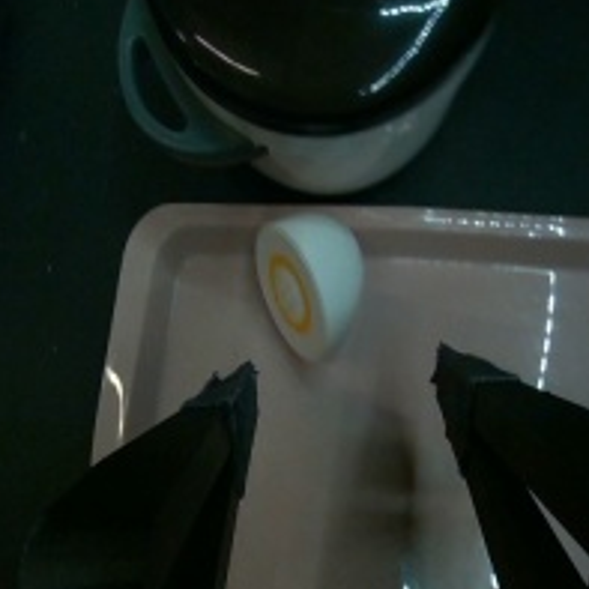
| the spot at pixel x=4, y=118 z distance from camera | 21.9 cm |
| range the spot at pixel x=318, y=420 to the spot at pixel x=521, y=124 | 12.4 cm |
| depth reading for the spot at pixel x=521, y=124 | 19.1 cm |
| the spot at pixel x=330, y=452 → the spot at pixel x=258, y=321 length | 4.7 cm |
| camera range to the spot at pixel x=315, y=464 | 17.4 cm |
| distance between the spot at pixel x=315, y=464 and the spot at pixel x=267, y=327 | 4.4 cm |
